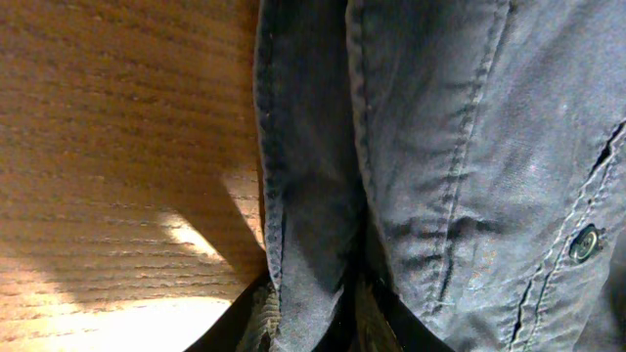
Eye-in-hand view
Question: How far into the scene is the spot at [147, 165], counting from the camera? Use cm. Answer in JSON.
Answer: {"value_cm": 6.5}

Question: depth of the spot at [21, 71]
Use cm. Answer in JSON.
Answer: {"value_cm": 5.1}

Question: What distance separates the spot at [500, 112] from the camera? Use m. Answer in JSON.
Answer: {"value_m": 0.091}

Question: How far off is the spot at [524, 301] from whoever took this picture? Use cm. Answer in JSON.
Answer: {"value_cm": 13.3}

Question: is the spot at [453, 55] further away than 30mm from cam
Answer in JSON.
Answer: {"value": true}

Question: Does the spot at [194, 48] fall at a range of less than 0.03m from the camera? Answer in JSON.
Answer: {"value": false}

